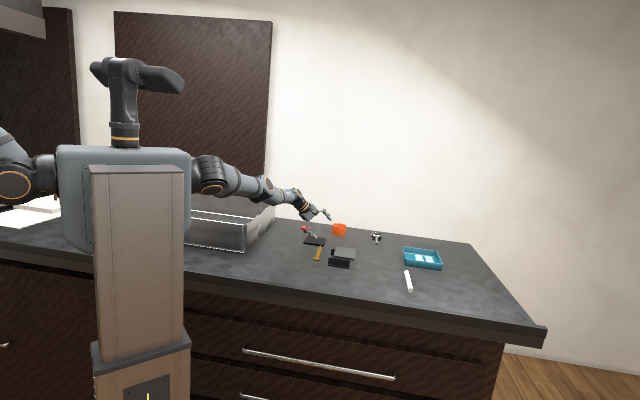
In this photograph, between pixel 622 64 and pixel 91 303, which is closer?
pixel 91 303

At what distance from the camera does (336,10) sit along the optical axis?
2.142 meters

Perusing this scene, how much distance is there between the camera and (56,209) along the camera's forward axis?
169.6cm

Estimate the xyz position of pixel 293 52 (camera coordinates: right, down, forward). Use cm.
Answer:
(-17.4, -96.7, 223.5)

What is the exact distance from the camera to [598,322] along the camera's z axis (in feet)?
7.612

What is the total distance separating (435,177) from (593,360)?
1.712m

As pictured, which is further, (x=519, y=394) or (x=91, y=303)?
(x=519, y=394)

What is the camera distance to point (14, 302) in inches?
56.72

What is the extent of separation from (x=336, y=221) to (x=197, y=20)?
162.8cm

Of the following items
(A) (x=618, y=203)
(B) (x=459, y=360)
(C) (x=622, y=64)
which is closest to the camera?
(B) (x=459, y=360)

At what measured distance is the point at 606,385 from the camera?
222.8 cm

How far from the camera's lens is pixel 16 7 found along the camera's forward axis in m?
1.722

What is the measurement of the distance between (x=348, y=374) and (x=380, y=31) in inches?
75.92

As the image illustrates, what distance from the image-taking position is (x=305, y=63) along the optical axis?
7.344 ft

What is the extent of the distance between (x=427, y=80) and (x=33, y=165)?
2.036m

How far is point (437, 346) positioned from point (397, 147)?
1.360 meters

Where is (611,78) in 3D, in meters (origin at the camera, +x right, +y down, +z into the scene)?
(1.713, -0.714, 2.003)

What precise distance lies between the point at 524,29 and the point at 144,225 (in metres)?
2.300

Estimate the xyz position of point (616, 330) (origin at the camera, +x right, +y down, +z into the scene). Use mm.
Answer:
(2013, 886, 2314)

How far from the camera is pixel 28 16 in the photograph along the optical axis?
1727mm

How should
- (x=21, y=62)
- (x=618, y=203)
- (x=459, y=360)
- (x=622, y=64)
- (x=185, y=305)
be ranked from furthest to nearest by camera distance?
(x=21, y=62), (x=618, y=203), (x=622, y=64), (x=185, y=305), (x=459, y=360)

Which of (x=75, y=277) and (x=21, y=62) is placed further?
(x=21, y=62)

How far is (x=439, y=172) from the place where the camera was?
7.421 feet
